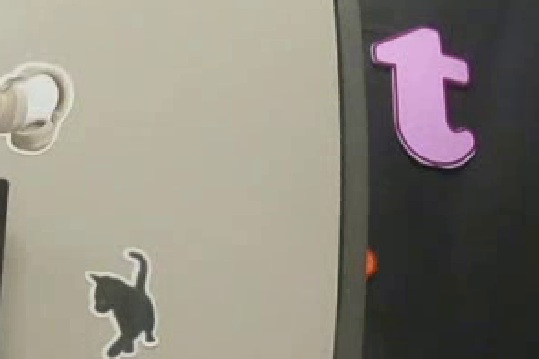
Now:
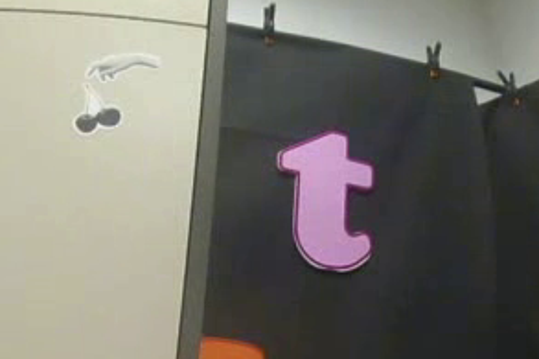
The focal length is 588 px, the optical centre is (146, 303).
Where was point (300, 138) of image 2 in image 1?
[392, 32]
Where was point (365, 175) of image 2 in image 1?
[461, 71]
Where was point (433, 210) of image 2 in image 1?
[531, 109]
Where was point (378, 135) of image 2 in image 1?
[467, 33]
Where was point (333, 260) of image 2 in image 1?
[439, 156]
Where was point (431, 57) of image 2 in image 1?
out of view
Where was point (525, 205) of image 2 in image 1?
out of view
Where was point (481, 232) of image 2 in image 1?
out of view
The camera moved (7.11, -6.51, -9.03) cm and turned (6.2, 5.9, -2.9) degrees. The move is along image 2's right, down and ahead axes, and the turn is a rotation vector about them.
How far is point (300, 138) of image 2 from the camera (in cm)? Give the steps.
Match in image 1: (392, 32)
Lens distortion: too large to triangulate
Estimated depth ~ 109.8 cm
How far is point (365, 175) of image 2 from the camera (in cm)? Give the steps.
Match in image 1: (461, 71)
Lens distortion: too large to triangulate
Estimated depth ~ 109.3 cm
